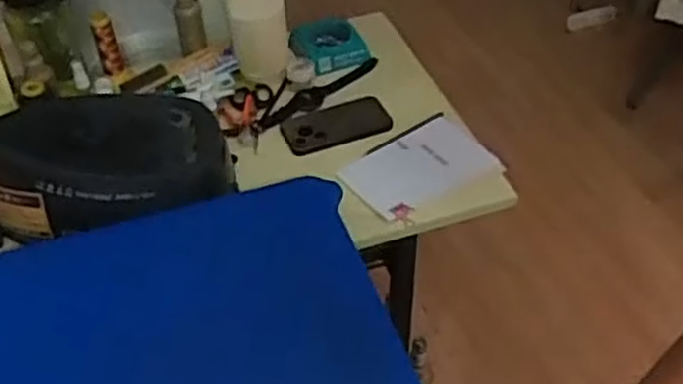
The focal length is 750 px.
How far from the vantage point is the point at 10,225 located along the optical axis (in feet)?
3.21

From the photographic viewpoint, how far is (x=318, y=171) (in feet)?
3.65

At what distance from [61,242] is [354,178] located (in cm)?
41.3

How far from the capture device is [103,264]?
93.6cm

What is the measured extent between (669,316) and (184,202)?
53.79 inches

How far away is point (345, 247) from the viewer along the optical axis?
3.249ft

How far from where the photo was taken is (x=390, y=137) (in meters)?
1.15

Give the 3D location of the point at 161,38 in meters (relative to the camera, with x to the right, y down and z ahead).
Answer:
(-0.339, -0.287, 1.392)

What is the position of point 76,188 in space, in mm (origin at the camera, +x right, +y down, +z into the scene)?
(-333, -4, 927)

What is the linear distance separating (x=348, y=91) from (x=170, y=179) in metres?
0.39

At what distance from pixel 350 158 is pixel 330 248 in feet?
0.59

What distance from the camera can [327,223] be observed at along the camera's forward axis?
991 mm

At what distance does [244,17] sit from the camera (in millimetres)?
1230

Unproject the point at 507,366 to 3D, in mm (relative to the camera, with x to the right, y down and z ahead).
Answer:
(402, 430, 1851)

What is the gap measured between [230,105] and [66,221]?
365 millimetres

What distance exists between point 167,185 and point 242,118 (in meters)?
0.26

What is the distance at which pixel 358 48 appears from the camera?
1.33 m

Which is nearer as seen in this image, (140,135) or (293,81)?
(140,135)

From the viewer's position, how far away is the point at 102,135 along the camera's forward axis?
991 mm
